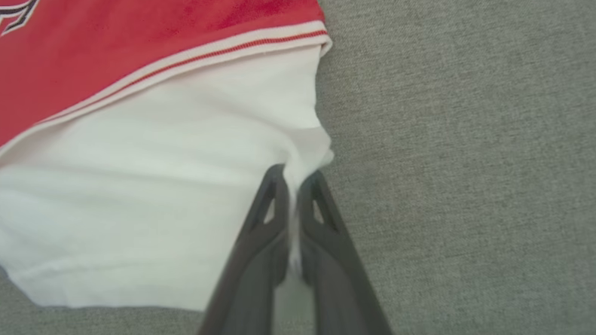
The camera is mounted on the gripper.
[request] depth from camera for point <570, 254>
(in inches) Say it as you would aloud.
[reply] Six inches
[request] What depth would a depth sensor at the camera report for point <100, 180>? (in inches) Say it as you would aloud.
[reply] Five inches
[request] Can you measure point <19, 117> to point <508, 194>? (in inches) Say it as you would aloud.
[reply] Eight inches
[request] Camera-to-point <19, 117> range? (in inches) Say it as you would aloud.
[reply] Six inches
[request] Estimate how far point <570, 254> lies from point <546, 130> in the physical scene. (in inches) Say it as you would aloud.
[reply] Two inches
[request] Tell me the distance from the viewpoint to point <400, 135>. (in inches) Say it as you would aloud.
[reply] Six inches
